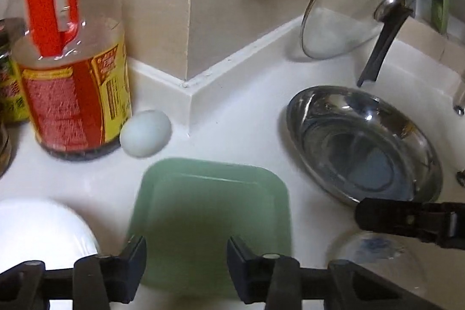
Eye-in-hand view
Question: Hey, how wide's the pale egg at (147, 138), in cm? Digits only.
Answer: 5.8

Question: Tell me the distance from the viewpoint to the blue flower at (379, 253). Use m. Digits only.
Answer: 0.249

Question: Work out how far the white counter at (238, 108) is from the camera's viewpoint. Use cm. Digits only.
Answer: 39.8

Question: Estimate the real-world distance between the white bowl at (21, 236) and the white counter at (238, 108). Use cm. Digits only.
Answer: 29.5

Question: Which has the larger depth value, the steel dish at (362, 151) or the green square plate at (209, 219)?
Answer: steel dish

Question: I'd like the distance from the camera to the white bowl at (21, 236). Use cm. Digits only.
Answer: 20.5

